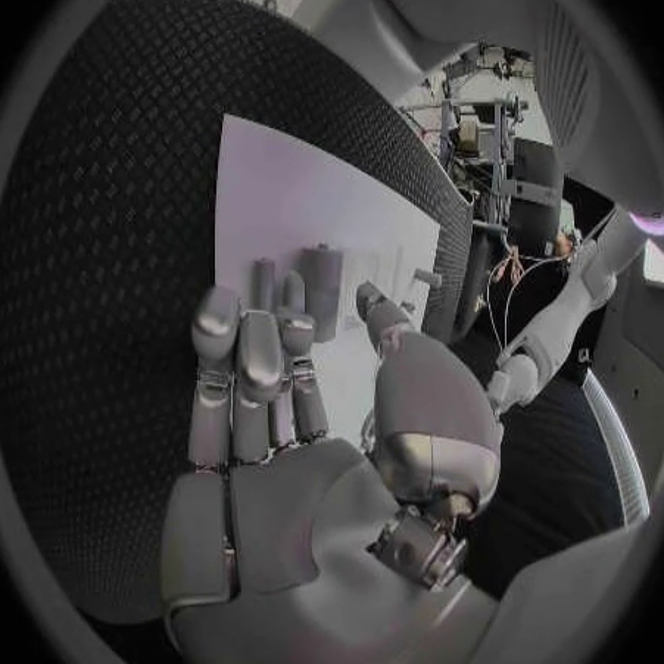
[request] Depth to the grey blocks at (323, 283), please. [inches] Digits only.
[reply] 5
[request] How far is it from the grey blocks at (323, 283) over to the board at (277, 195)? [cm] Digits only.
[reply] 6
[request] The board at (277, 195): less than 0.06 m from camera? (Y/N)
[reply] N
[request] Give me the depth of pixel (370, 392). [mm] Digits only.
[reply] 314
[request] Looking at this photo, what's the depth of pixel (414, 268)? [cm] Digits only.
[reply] 30
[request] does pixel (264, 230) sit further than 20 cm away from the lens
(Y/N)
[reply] N
